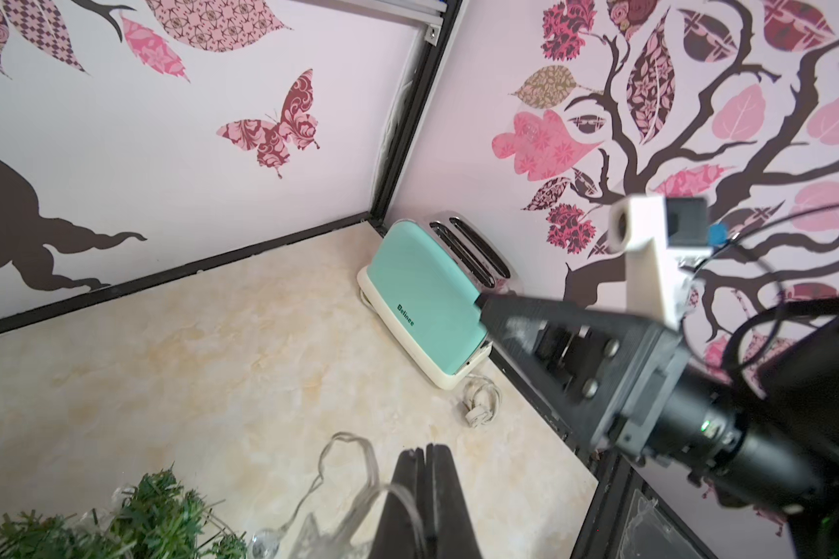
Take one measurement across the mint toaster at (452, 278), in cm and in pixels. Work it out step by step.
Real size ~ 23.8 cm
Endpoints: (392, 333), (490, 244)
Apparent size = sqrt((490 - 392)**2 + (333 - 244)**2) = 132 px
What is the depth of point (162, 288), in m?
0.530
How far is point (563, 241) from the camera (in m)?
0.606
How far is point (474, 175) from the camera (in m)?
0.685
